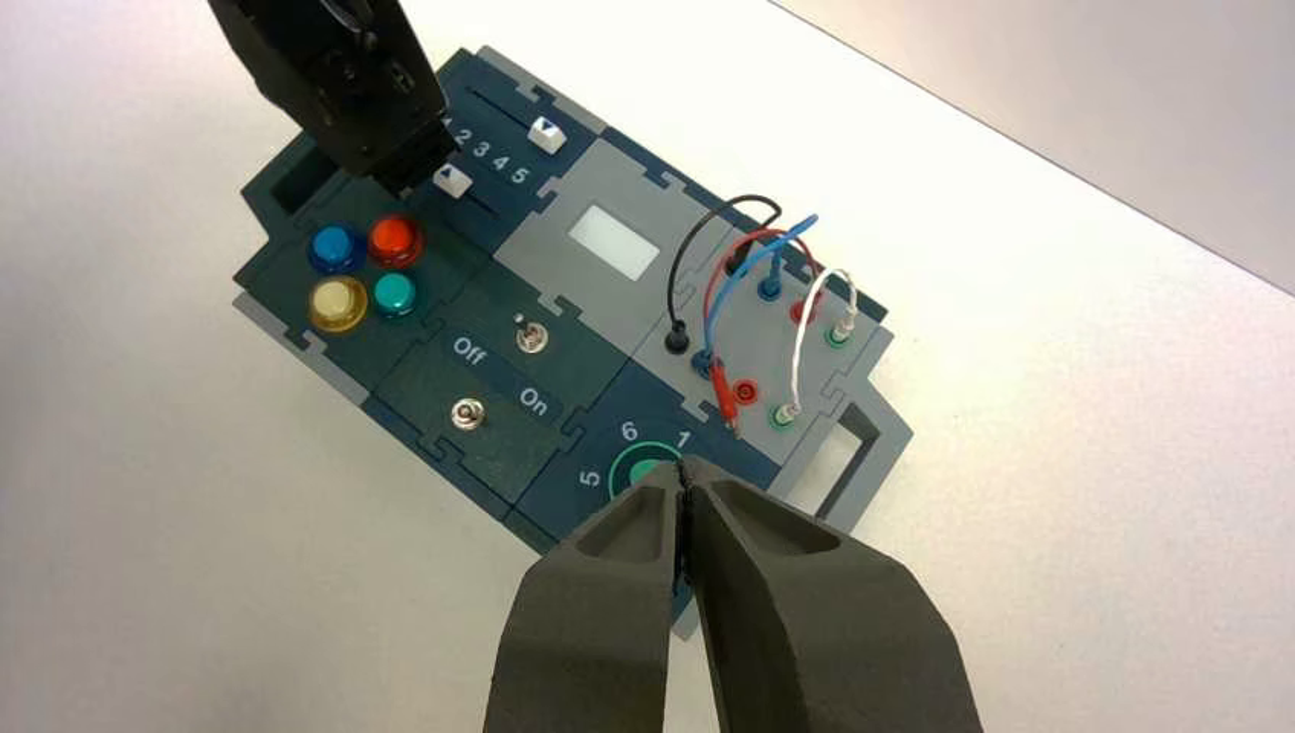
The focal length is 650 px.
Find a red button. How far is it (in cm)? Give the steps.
Location: (397, 235)
Endpoints: (370, 242), (423, 242)
Apparent span = 423 - 370 = 53 px
Actual span ≈ 2.8 cm
Depth = focal length · actual span / apparent span = 650 · 2.8 / 53 = 34.3 cm
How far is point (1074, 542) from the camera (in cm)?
40.9
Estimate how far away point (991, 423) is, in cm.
43.0
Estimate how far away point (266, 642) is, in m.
0.394
